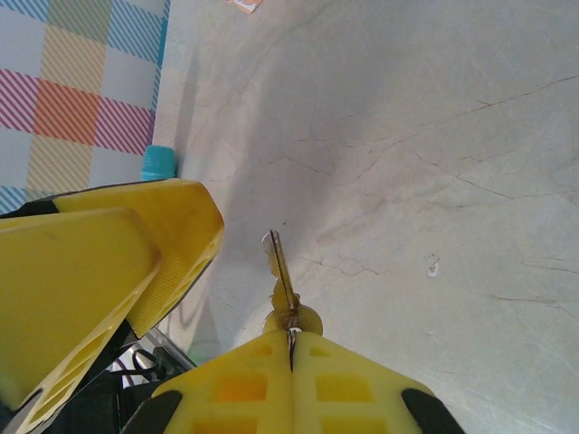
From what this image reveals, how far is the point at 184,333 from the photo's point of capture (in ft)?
1.419

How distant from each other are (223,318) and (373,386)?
1.047 ft

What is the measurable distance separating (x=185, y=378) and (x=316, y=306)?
0.205 m

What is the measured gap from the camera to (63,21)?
56.4cm

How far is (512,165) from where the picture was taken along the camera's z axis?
0.174 meters

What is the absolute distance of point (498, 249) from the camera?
0.573 feet

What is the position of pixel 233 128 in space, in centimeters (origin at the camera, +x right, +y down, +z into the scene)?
(-5.6, -9.7, 38.6)

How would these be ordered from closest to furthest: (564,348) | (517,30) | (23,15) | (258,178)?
(564,348), (517,30), (258,178), (23,15)

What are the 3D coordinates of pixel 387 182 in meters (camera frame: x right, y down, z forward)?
(0.066, -0.023, 0.229)

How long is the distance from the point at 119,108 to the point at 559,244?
0.659 metres

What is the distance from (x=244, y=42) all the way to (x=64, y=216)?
36.8 centimetres

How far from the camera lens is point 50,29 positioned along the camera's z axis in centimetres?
55.4

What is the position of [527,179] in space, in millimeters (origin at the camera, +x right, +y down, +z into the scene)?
(116, -19, 168)

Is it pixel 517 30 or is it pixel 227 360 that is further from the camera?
pixel 517 30

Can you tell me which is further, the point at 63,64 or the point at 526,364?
the point at 63,64

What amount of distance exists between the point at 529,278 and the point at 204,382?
0.161 metres

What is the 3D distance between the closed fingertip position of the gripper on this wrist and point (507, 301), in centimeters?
13.1

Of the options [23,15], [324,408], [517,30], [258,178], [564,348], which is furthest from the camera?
[23,15]

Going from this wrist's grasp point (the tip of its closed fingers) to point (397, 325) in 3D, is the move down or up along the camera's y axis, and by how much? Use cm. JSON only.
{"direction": "down", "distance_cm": 2.9}

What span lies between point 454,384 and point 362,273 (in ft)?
0.269

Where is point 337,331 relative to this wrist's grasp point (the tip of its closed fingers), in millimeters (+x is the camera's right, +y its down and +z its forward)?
(35, 44, 156)

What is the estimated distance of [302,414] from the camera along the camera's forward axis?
0.057 m

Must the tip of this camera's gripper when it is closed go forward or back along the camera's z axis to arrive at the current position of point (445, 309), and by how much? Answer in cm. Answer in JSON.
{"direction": "forward", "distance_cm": 9.9}

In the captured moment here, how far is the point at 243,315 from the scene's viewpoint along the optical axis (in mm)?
340

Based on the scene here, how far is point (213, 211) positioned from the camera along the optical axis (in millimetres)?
105

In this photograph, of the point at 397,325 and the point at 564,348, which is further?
the point at 397,325

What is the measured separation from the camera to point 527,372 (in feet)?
0.527
